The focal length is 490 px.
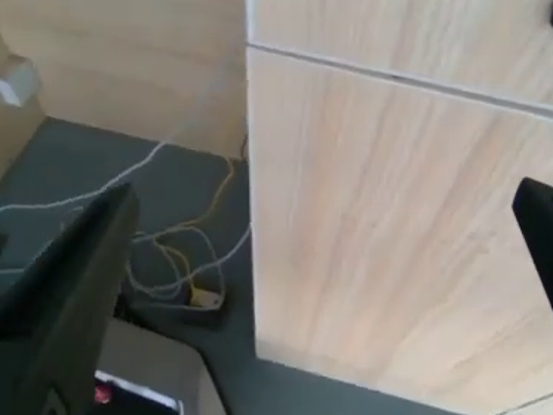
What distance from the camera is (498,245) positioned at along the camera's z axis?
18.43 inches

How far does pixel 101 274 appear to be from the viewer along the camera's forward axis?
0.10 m

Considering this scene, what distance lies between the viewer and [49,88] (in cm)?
123.1

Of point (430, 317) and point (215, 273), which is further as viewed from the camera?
point (215, 273)

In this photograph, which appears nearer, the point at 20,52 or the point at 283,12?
the point at 283,12

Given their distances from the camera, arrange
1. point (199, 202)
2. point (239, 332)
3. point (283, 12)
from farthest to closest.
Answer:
point (199, 202) > point (239, 332) > point (283, 12)

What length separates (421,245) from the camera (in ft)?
1.64

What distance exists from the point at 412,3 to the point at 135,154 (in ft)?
3.58

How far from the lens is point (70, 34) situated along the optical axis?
105.1 centimetres

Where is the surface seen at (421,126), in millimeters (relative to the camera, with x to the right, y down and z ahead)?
(106, -58, 350)

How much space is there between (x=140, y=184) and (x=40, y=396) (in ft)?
3.96

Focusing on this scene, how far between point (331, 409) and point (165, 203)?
611 millimetres

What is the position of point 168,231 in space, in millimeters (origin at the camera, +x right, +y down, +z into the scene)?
(-255, 59, 1175)

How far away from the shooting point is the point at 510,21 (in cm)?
25.7

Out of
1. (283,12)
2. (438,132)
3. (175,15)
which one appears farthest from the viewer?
(175,15)

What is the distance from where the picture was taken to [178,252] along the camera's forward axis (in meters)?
1.15

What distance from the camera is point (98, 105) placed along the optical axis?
4.080 ft

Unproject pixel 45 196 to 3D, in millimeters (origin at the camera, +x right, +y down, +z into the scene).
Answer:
(-568, -27, 1227)

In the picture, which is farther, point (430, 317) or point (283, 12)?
point (430, 317)

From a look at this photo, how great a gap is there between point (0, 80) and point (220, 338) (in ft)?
2.50

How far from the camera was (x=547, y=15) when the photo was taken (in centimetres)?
25.0

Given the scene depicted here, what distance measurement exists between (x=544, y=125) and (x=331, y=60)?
15.0 centimetres
